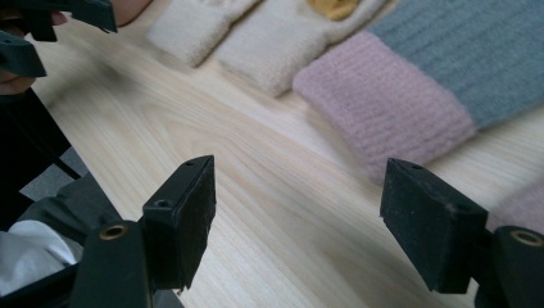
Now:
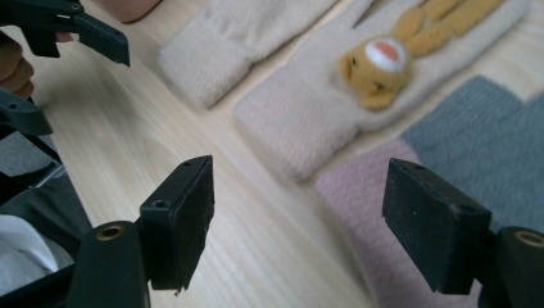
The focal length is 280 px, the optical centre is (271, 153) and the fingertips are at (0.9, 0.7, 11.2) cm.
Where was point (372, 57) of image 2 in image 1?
out of view
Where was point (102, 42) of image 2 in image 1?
[90, 11]
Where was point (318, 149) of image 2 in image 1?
[293, 58]
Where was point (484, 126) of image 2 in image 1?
[438, 6]
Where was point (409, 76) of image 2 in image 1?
out of view
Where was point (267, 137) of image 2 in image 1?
[246, 61]
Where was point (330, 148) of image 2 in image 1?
[303, 56]
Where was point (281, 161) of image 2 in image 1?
[260, 75]
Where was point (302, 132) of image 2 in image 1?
[276, 49]
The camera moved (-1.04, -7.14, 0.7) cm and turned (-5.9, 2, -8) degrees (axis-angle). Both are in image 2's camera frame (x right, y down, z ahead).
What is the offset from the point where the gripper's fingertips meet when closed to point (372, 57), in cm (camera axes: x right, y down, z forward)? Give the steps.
Same point in image 1: out of view, so can't triangulate
Depth ≈ 15.9 cm
Right of the camera = (x - centre x) * depth / focal length = (372 - 271) * 15.9 / 280 = 5.7 cm
Down from the camera = (y - centre y) * depth / focal length = (57 - 153) * 15.9 / 280 = -5.5 cm
Offset = (right, down, depth) - fingertips = (5.7, -5.5, 15.9) - (0.9, 0.7, 11.2) = (4.8, -6.2, 4.7) cm
Between the fingers? no
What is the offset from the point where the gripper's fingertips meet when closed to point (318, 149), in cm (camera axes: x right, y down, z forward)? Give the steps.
Same point in image 1: (293, 58)
Lens distortion: small
Corrected for the turn = (293, 58) rotated by (5.9, -2, 8) degrees = (299, 29)
Shift in y = 29 - 149 = -120 px
Pixels from centre = 29 - 153 = -124 px
Depth = (focal length * move down - pixels from centre * move ahead) / shift = (280 * (-7.14) - (-124) * 0.7) / (-120) = (-1999.2 - (-86.8)) / (-120) = -1912.4 / (-120) = 15.9 cm
Right of the camera = (x - centre x) * depth / focal length = (318 - 271) * 15.9 / 280 = 2.7 cm
Down from the camera = (y - centre y) * depth / focal length = (149 - 153) * 15.9 / 280 = -0.2 cm
Offset = (right, down, depth) - fingertips = (2.7, -0.2, 15.9) - (0.9, 0.7, 11.2) = (1.8, -0.9, 4.7) cm
Between the fingers? no
